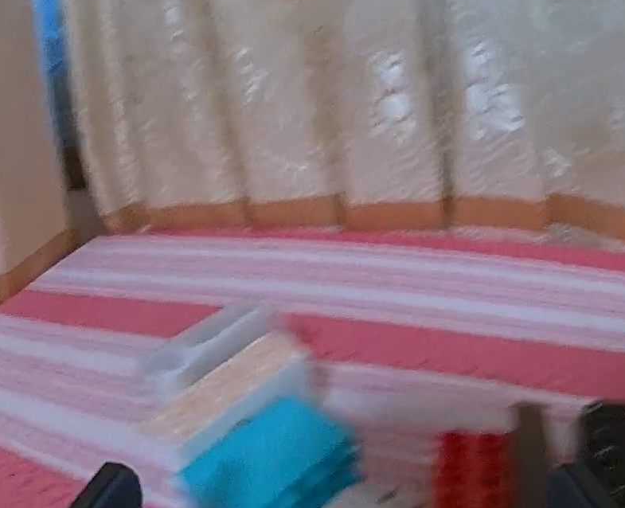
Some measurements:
Judging by eye, the spot at pixel (561, 374) is 241 millimetres from the camera.
A string stretched from the spot at pixel (329, 10) to the spot at pixel (561, 374) would measure 325 millimetres.
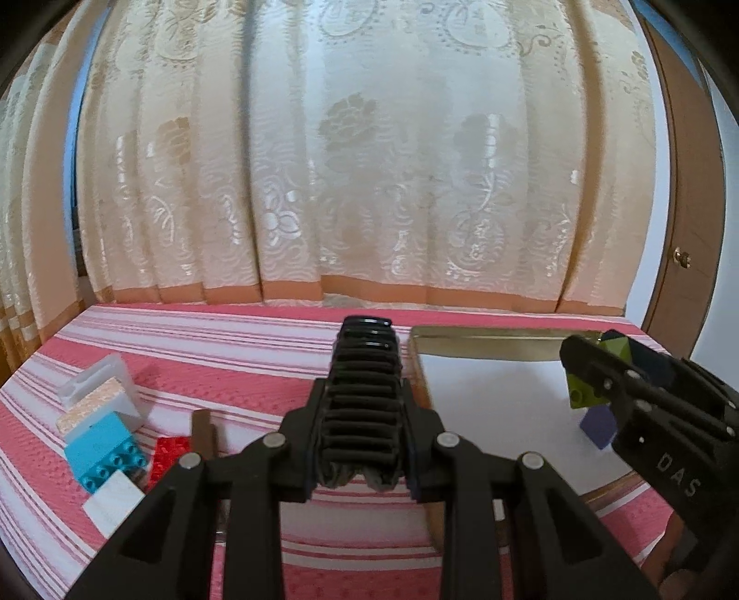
Judging by eye, the spot at pixel (372, 397) is 89 millimetres from the camera.
A string stretched from the spot at pixel (568, 291) to the spot at pixel (129, 339) would measure 721 millimetres.
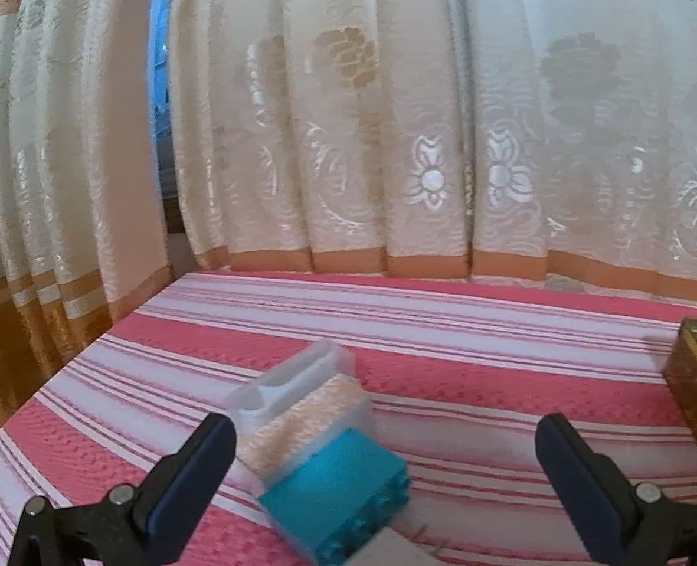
Judging by eye, the spot at pixel (378, 302) is 374 millimetres from the camera.
A string stretched from the spot at pixel (456, 41) to the spot at pixel (302, 99) would measure 175 millimetres.
